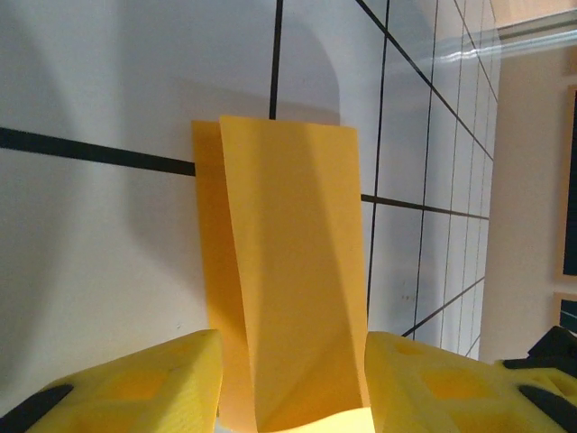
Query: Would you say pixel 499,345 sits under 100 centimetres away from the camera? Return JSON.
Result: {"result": true}
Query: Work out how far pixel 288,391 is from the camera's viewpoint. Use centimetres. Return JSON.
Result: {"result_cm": 12.0}
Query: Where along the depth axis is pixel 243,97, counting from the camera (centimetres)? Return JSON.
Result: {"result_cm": 12.0}
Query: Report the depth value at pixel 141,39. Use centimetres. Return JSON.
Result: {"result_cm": 9.0}
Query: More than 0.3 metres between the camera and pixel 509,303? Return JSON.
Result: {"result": true}
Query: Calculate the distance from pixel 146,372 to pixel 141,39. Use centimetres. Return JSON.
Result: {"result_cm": 7.9}
